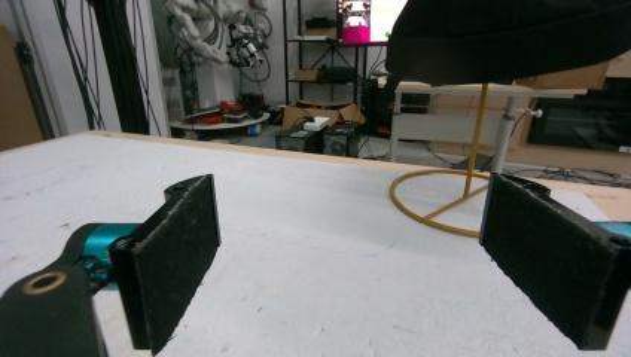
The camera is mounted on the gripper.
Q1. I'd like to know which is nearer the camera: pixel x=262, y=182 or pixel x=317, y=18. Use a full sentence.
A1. Of the two, pixel x=262, y=182 and pixel x=317, y=18, the one nearest the camera is pixel x=262, y=182.

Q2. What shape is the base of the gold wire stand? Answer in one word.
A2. Circular

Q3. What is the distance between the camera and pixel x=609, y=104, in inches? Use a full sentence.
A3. Relative to the camera, pixel x=609, y=104 sits at a depth of 81.0 in.

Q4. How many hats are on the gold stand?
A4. One

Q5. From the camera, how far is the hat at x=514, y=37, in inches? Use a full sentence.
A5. Measured from the camera, the hat at x=514, y=37 is 8.7 in away.

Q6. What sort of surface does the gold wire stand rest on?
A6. A white tabletop

